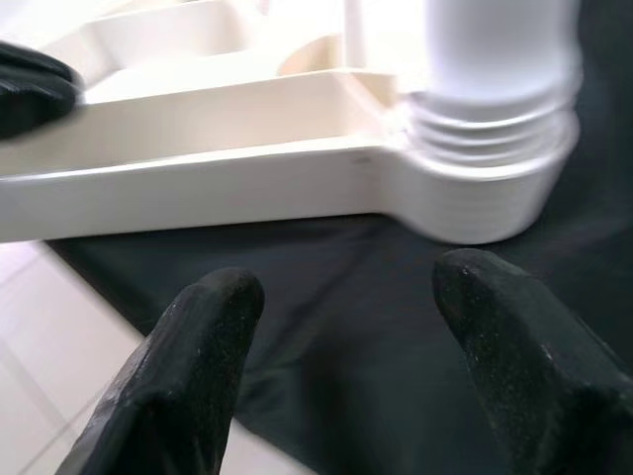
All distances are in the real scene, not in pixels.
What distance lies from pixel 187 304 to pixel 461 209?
0.315 ft

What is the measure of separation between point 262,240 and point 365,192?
5.0cm

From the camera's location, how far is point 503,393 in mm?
71

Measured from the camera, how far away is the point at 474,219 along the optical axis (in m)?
0.136

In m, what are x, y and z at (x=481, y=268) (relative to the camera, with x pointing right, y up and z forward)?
(0.034, -0.008, 0.084)

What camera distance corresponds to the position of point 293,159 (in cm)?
13.9

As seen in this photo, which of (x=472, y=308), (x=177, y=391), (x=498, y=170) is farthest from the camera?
(x=498, y=170)

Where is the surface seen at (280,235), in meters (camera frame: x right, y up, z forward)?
(-0.016, -0.001, 0.172)

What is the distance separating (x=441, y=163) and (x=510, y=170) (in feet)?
0.067

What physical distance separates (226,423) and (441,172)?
93 millimetres

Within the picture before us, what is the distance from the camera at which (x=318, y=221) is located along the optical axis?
17.1 centimetres

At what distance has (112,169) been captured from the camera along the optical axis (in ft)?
0.567

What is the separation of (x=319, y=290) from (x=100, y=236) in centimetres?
11.1

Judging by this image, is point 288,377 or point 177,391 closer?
point 177,391

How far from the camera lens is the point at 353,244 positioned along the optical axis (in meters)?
0.164

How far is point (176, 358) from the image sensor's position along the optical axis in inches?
2.44

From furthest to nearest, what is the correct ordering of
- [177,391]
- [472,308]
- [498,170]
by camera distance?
[498,170]
[472,308]
[177,391]

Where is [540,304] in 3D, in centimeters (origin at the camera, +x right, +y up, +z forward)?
(3.8, -1.2, 6.9)

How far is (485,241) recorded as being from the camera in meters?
0.145

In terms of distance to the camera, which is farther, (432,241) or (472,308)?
(432,241)

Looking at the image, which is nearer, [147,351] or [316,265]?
[147,351]

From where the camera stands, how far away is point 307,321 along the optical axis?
147 mm

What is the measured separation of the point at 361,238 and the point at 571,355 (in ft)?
0.355
